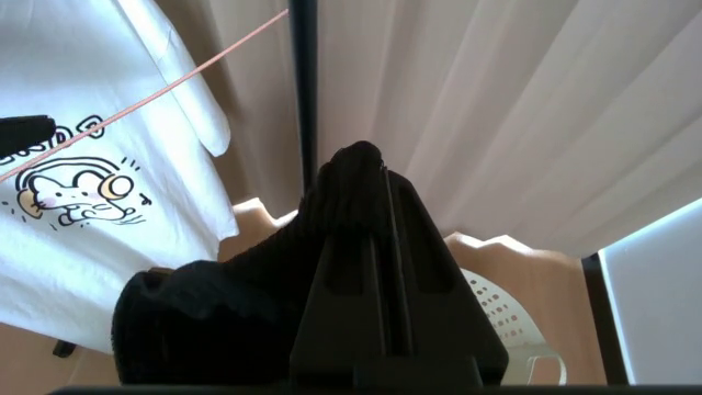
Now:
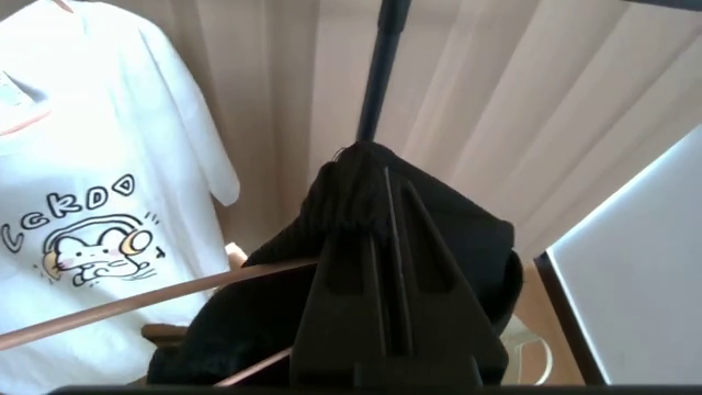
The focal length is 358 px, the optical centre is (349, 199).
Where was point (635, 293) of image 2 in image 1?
[700, 324]
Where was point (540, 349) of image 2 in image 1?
[555, 365]
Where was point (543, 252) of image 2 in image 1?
[594, 254]
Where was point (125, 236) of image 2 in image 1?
[102, 180]
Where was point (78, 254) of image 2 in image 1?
[58, 194]
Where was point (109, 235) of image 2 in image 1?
[83, 177]
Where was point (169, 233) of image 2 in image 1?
[155, 180]
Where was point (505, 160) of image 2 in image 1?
[556, 146]
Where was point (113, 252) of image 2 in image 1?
[93, 196]
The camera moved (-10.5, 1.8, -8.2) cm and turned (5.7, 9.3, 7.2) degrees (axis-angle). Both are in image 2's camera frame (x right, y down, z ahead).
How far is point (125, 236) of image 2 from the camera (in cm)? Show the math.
In image 1: (102, 180)
Lens distortion: small
With the camera's turn undone = (102, 180) rotated by (-5.7, -9.3, -7.2) degrees = (5, 255)
Parallax in x = 5 − 125 = -120 px
Pixels from centre = 5 − 349 = -344 px
Depth = (focal length × move right − pixels from centre × move ahead) / parallax = (358 × (-10.5) − (-344) × (-8.2)) / (-120) = (-3759 − 2820.8) / (-120) = -6579.8 / (-120) = 54.8 cm
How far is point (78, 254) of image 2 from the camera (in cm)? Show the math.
In image 1: (58, 194)
Lens distortion: small
With the camera's turn undone = (58, 194) rotated by (-5.7, -9.3, -7.2) degrees = (-53, 279)
Parallax in x = -53 − 78 = -131 px
Pixels from centre = -53 − 349 = -402 px
Depth = (focal length × move right − pixels from centre × move ahead) / parallax = (358 × (-10.5) − (-402) × (-8.2)) / (-131) = (-3759 − 3296.4) / (-131) = -7055.4 / (-131) = 53.9 cm
